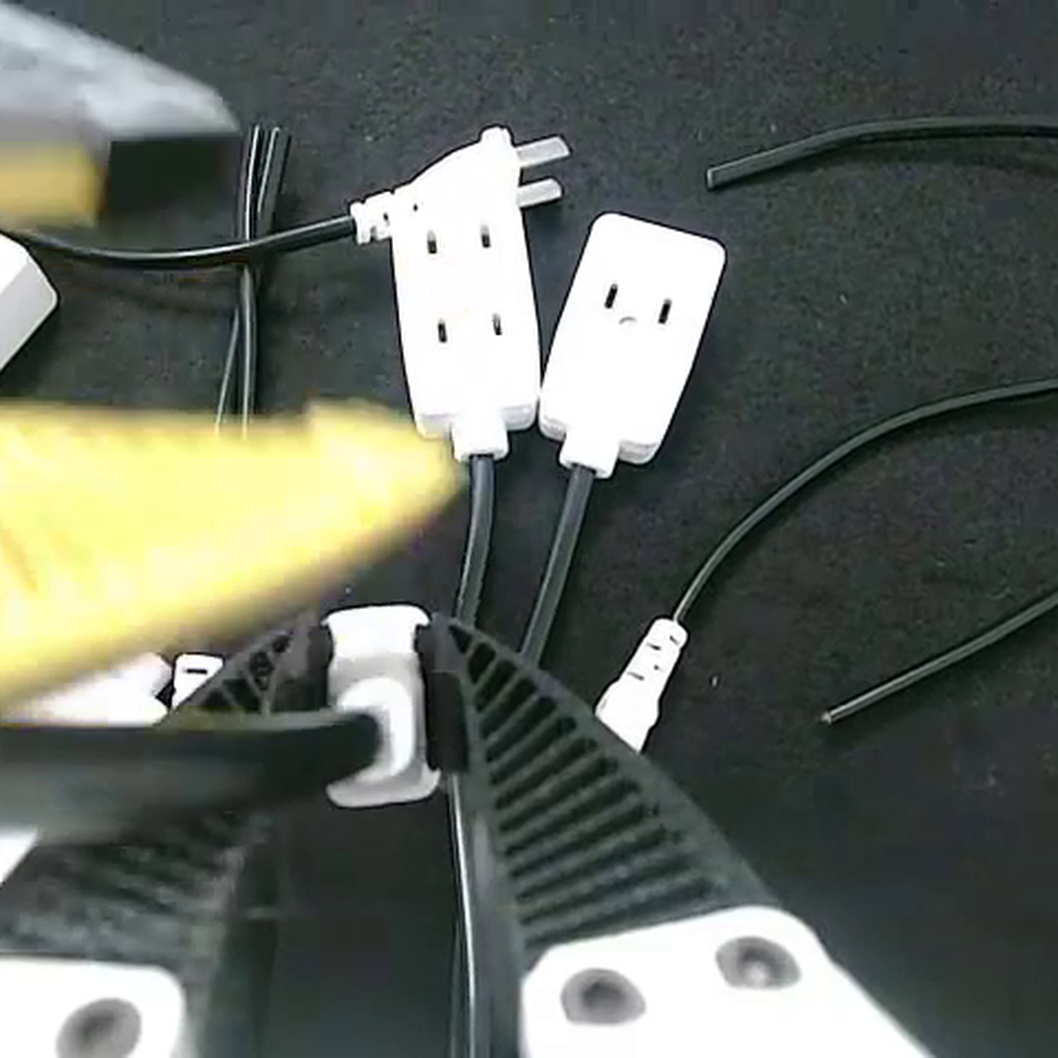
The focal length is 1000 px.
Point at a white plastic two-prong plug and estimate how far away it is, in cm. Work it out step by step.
Pixel: (468, 318)
Endpoints: (430, 435), (464, 149)
Span in the image = √((464 - 430)² + (435 - 149)²) = 288 px
Actual span ≈ 6.7 cm
Depth = focal length · actual span / span in the image = 1000 · 6.7 / 288 = 23.3 cm
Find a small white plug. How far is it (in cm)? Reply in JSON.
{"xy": [629, 706], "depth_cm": 19.3}
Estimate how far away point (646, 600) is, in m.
0.210
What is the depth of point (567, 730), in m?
0.111
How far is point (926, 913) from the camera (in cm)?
19.0
